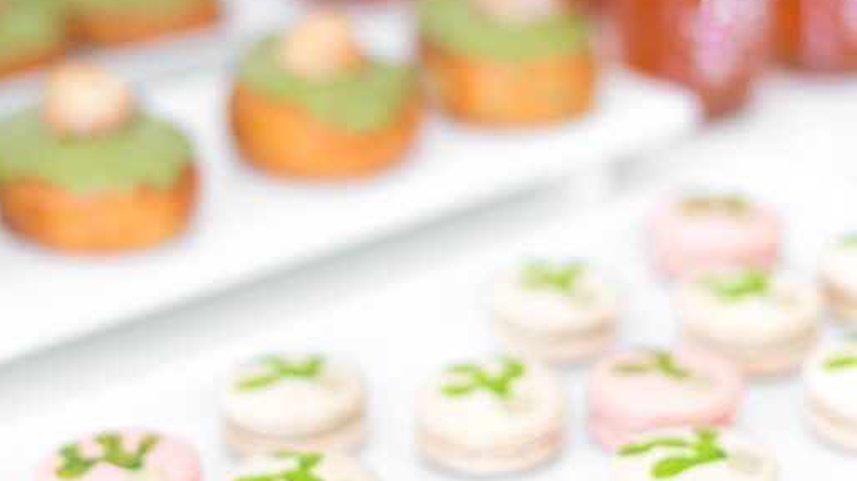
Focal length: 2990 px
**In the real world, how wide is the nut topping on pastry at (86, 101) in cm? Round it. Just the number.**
3

